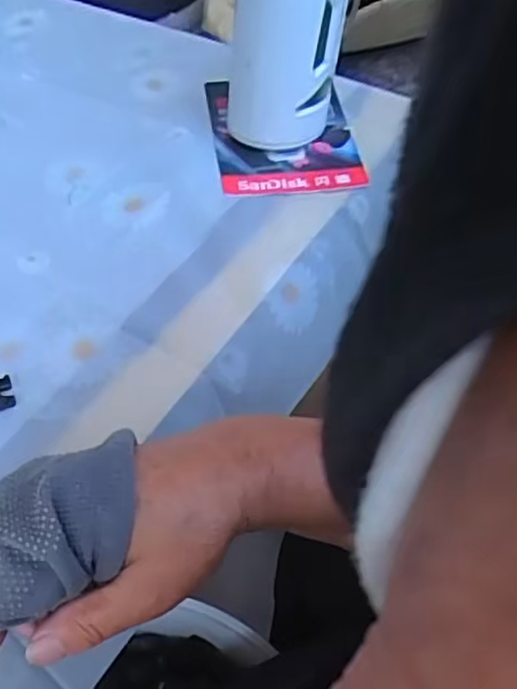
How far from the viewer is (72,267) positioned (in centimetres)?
42.4

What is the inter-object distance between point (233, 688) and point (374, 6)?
583 millimetres

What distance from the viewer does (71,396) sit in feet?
1.16

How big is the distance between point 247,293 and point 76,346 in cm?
11.1

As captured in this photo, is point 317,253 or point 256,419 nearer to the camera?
point 256,419

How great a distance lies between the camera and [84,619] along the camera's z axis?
23.0 cm

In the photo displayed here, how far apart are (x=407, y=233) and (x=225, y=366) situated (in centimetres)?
31.2

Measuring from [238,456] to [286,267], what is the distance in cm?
19.8

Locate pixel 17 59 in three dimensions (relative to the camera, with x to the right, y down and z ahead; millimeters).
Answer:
(-209, -230, 591)

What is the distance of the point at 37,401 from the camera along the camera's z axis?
0.35 metres

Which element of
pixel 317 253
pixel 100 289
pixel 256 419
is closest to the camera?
pixel 256 419

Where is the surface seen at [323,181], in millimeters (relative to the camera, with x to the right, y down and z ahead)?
(37, -102, 508)

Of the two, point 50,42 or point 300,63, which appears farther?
point 50,42

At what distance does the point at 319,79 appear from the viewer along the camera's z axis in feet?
1.64

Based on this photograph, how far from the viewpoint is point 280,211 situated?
1.592 feet

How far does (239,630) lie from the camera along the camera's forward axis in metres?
0.47

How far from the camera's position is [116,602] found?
0.762ft

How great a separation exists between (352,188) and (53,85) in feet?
0.83

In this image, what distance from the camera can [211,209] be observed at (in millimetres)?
470

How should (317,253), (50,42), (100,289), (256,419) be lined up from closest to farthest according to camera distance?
1. (256,419)
2. (100,289)
3. (317,253)
4. (50,42)

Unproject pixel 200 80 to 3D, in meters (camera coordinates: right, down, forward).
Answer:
(-0.056, -0.200, 0.590)

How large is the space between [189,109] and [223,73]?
5.8 centimetres
